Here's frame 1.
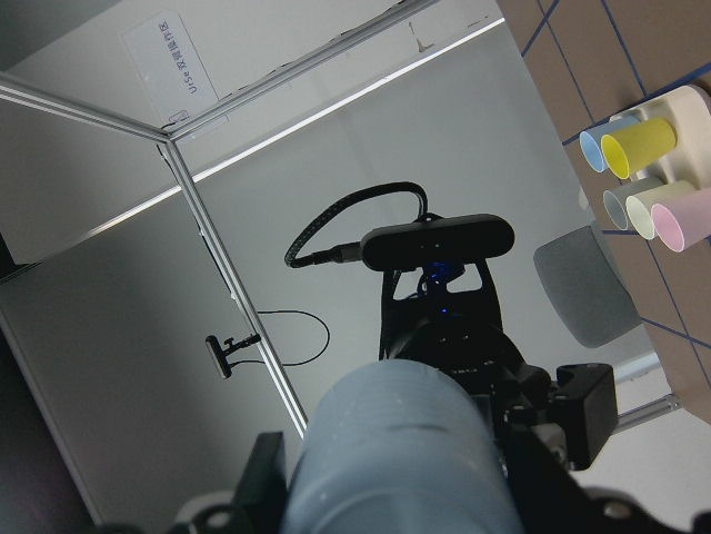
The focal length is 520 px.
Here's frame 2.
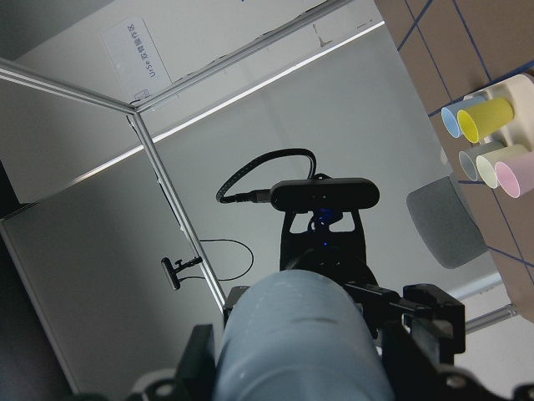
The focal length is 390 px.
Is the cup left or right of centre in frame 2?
Right

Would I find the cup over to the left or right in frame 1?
Right

